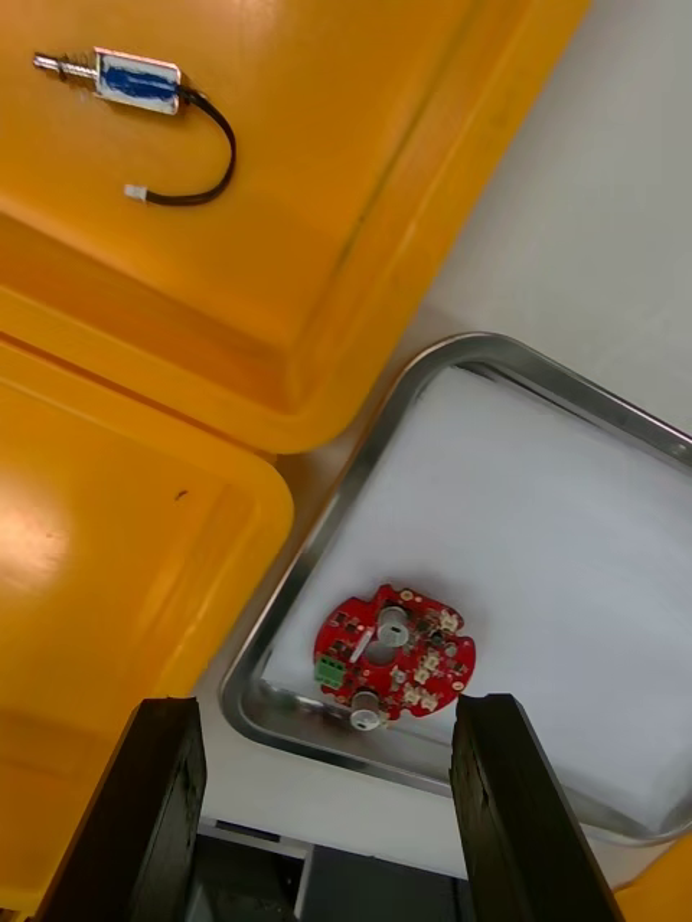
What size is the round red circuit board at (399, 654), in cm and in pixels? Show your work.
Actual size ≈ 9.0 cm
Opposite edges: (321, 627), (468, 679)
Size in pixels = √((468 − 321)² + (679 − 627)²) = 156 px
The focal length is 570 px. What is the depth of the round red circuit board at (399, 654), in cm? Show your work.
Depth = focal length × actual size ÷ size in pixels = 570 × 9.0 ÷ 156 = 32.9 cm
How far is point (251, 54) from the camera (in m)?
0.210
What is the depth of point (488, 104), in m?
0.164
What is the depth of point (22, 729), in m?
0.335
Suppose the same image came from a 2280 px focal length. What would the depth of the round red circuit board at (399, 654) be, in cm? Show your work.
Depth = focal length × actual size ÷ size in pixels = 2280 × 9.0 ÷ 156 = 131.5 cm
